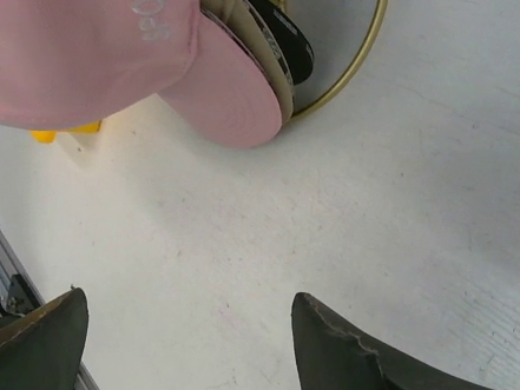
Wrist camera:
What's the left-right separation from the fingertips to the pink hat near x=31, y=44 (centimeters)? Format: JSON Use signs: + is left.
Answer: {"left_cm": 5}
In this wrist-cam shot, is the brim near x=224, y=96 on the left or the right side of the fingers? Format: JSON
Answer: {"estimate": "right"}
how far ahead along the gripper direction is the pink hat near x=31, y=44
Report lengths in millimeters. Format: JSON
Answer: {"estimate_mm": 64}
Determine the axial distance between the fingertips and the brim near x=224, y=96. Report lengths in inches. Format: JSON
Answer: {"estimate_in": 5}
